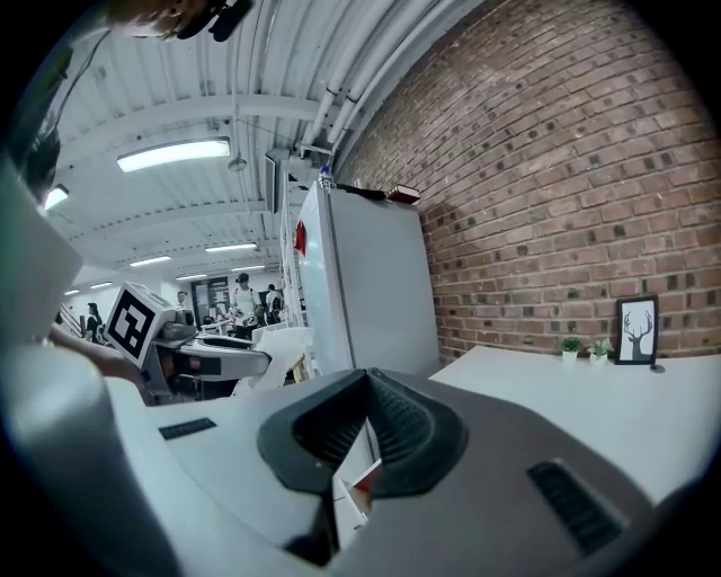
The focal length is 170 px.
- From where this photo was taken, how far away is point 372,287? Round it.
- approximately 67 cm
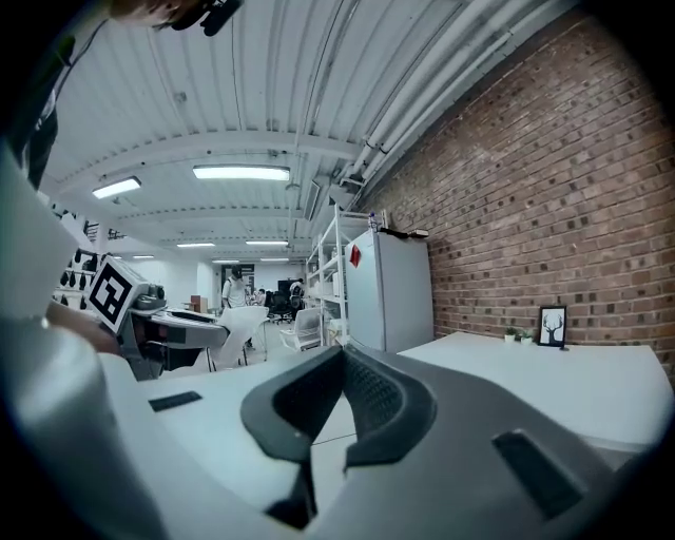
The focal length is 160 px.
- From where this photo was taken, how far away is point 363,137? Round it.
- approximately 137 cm
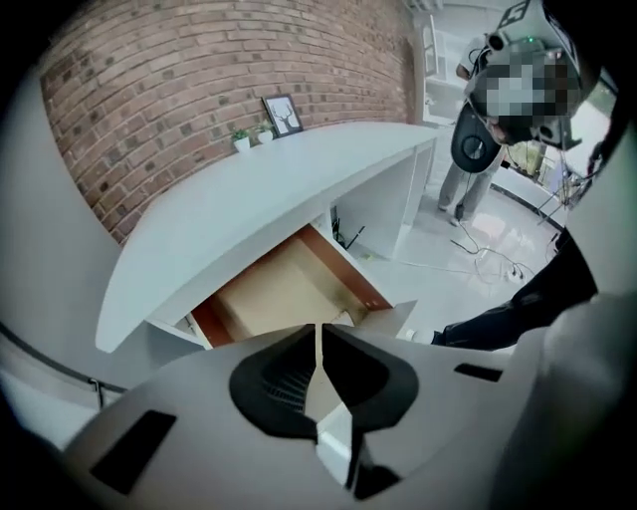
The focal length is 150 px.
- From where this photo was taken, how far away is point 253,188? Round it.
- approximately 18 cm
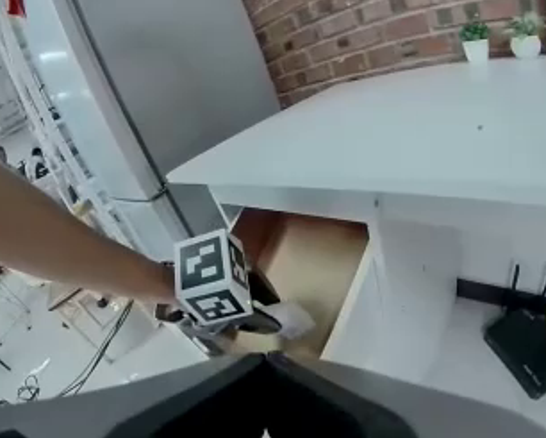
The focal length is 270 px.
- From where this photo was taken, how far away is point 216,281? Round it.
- approximately 27 cm
